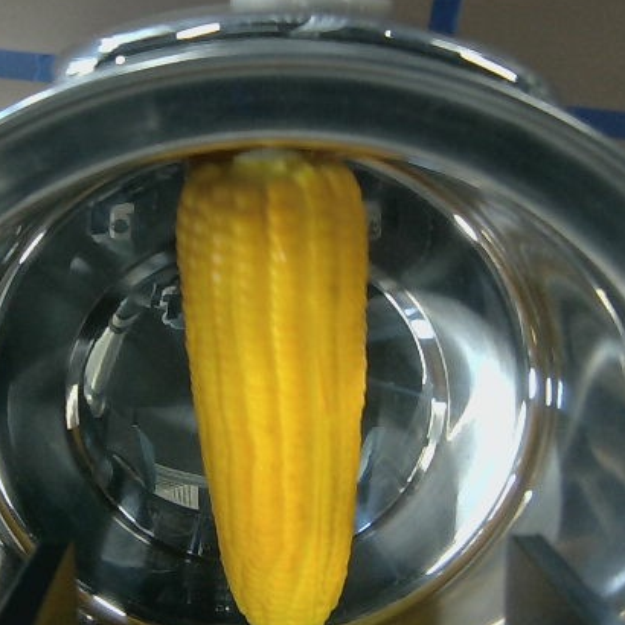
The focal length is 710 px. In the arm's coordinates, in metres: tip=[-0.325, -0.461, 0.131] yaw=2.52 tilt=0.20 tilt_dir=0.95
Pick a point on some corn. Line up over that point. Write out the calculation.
Corn: pixel (272, 230)
Spot straight below the gripper: (274, 472)
Offset right in the picture ≈ -0.002 m
Offset up in the picture ≈ 0.068 m
Picture right, in the arm's axes = (cos(yaw), sin(yaw)) = (cos(2.52), sin(2.52)) = (-0.813, 0.582)
Picture up, in the arm's axes = (-sin(yaw), cos(yaw)) = (-0.582, -0.813)
Move = offset right × picture right + offset up × picture up = -0.002 × (-0.813, 0.582) + 0.068 × (-0.582, -0.813) = (-0.038, -0.056) m
Target = tip + move = (-0.325, -0.461) + (-0.038, -0.056) = (-0.363, -0.517) m
Length of the move = √((-0.038)² + (-0.056)²) = 0.068 m
Lined up before moving (within 0.02 m)? 0.068 ≥ 0.02, so no
